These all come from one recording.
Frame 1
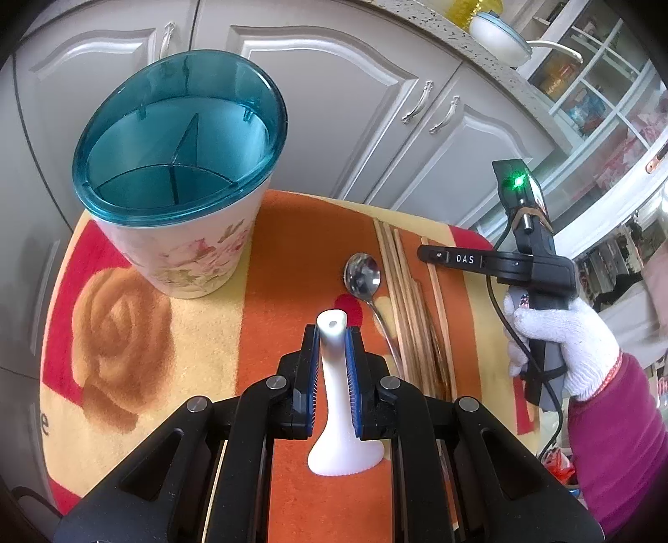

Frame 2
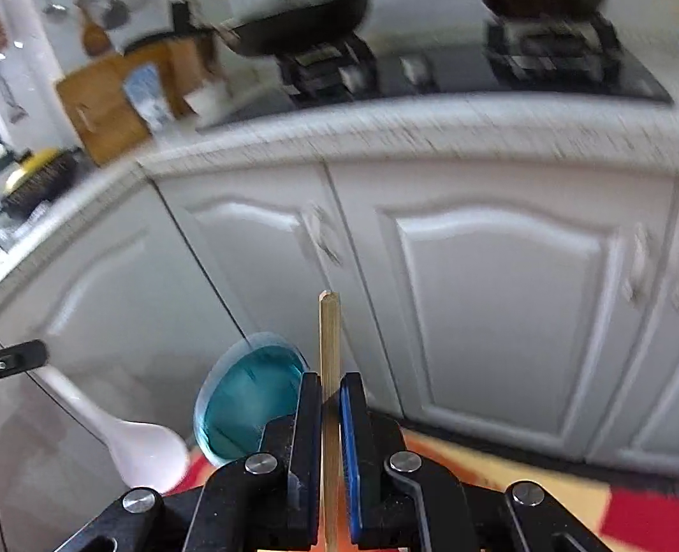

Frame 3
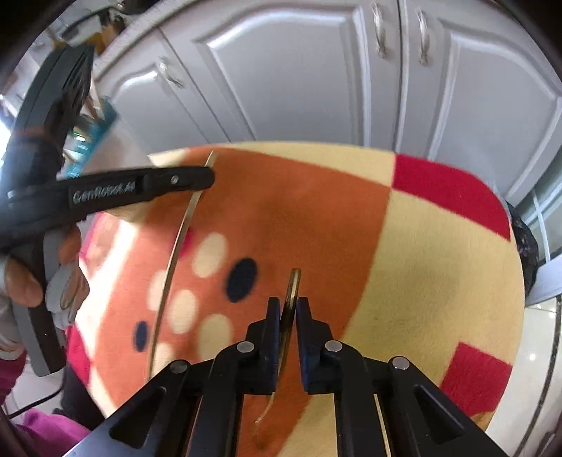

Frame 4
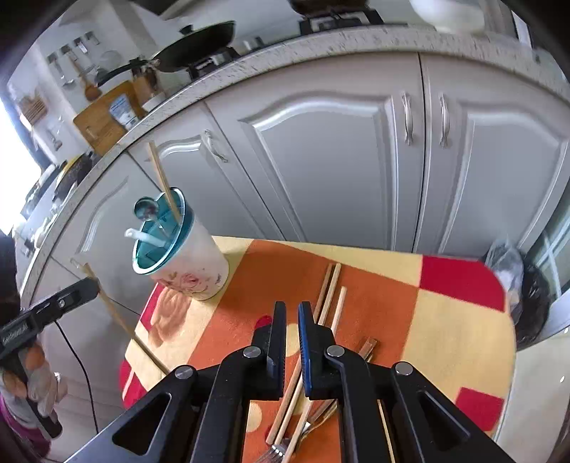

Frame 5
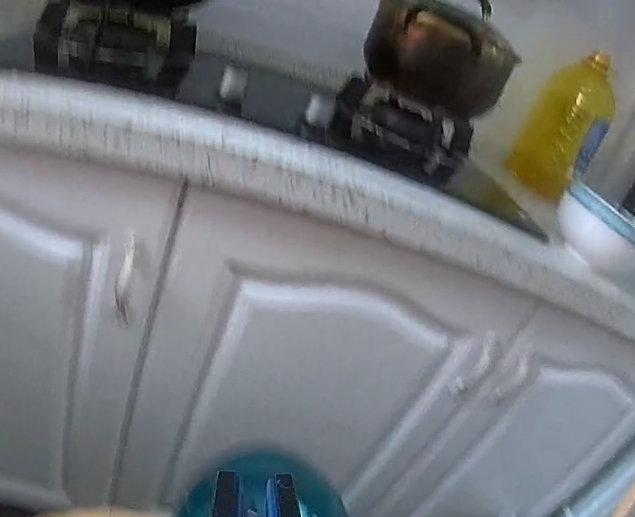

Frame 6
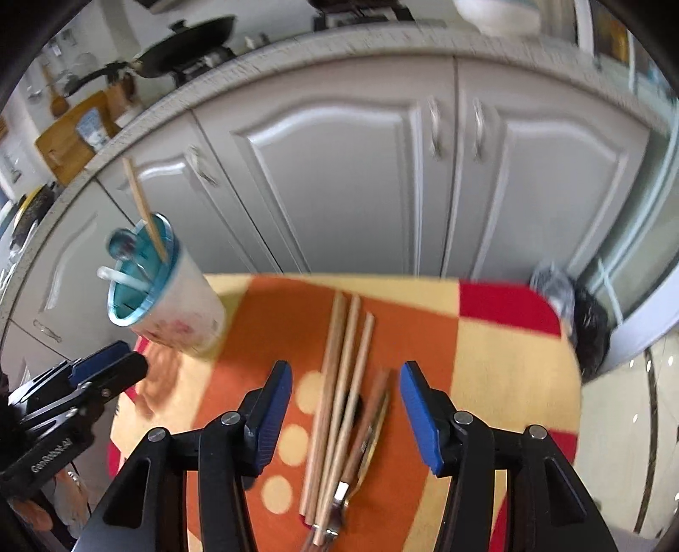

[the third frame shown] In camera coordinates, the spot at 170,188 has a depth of 5.1 inches.
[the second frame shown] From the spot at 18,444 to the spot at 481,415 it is 37.6 inches.
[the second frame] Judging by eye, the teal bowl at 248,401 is 14.5 inches from the camera.
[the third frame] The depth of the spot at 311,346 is 3.2 inches.
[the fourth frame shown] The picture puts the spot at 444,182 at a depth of 14.7 inches.
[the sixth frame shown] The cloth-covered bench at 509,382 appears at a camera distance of 8.1 inches.
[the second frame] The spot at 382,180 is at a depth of 19.3 inches.
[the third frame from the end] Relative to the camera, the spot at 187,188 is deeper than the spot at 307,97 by 14.5 inches.
